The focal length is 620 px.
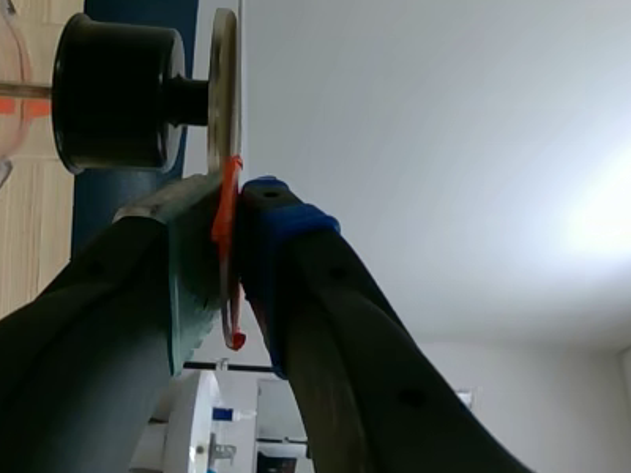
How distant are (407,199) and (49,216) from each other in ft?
4.120

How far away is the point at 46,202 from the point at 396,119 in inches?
39.49

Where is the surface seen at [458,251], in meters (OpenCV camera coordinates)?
(0.426, 0.042, 1.878)

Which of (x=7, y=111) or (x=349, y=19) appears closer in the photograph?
(x=7, y=111)

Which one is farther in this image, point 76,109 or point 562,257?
point 562,257

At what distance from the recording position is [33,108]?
0.140m

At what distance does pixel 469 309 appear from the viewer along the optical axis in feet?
7.380

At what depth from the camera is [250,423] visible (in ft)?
8.037

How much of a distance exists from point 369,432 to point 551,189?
63.74 inches

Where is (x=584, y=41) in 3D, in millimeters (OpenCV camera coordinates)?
(499, -361, 1129)

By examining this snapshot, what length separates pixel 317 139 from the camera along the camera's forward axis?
143.8 cm

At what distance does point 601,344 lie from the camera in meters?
2.466

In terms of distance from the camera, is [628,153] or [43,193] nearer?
[43,193]

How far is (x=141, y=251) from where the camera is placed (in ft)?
0.304

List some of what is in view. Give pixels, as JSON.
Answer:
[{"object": "thin red strip", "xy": [227, 219]}]

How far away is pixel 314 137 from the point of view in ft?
4.697

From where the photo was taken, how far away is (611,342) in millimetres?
2458

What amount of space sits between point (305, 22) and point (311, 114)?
265mm
